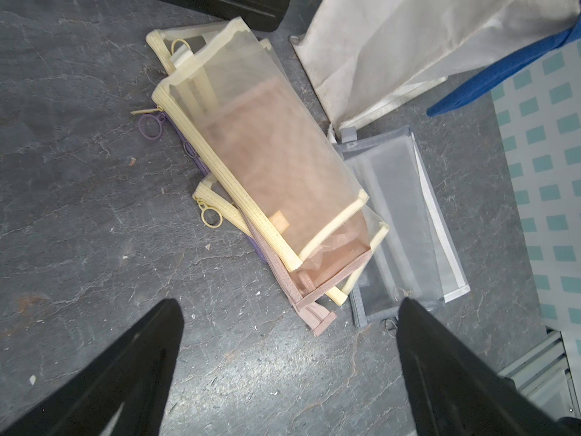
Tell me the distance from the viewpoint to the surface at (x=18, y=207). Seen from the camera, the surface at (x=18, y=207) lies at a depth of 21 centimetres.
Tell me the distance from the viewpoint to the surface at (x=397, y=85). Seen from the camera, the surface at (x=397, y=85) lies at a depth of 27 centimetres.
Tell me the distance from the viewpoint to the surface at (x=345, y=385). Seen from the camera, the surface at (x=345, y=385) lies at a depth of 31 centimetres.
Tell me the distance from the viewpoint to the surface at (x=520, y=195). Seen from the camera, the surface at (x=520, y=195) lies at a depth of 56 centimetres.
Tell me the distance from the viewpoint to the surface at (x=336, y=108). Seen from the camera, the surface at (x=336, y=108) lies at a depth of 35 centimetres.
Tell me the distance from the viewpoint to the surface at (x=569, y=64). Seen from the camera, the surface at (x=569, y=64) lies at a depth of 48 centimetres.
